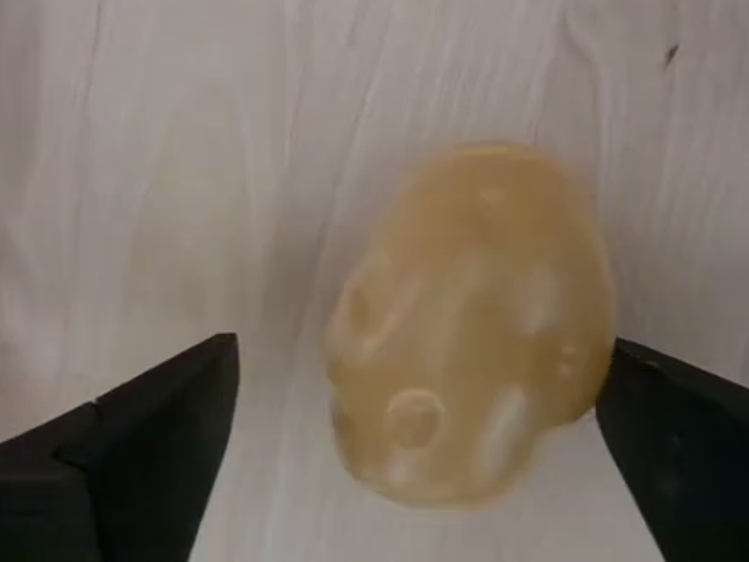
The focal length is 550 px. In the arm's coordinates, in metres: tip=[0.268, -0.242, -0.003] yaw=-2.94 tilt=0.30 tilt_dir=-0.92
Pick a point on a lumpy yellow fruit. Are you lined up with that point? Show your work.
Lumpy yellow fruit: at (470, 339)
Where the gripper would land: (399, 357)
Offset right in the picture ≈ 0.011 m
Offset up in the picture ≈ 0.009 m
Picture right, in the arm's axes = (cos(yaw), sin(yaw)) = (cos(-2.94), sin(-2.94)) = (-0.980, -0.200)
Picture up, in the arm's axes = (-sin(yaw), cos(yaw)) = (0.200, -0.980)
Move = offset right · picture right + offset up · picture up = 0.011 · (-0.980, -0.200) + 0.009 · (0.200, -0.980) = (-0.009, -0.011) m
Target = tip + move = (0.268, -0.242) + (-0.009, -0.011) = (0.259, -0.253) m
Length of the move = √((-0.009)² + (-0.011)²) = 0.014 m
Lined up (within 0.02 m)? 0.014 < 0.02, so yes
